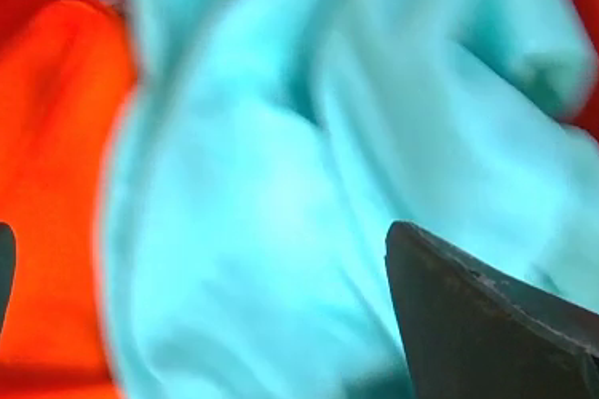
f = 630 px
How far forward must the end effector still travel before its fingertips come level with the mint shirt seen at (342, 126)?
5.3 centimetres
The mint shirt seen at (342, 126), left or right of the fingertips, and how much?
right 4.5 centimetres
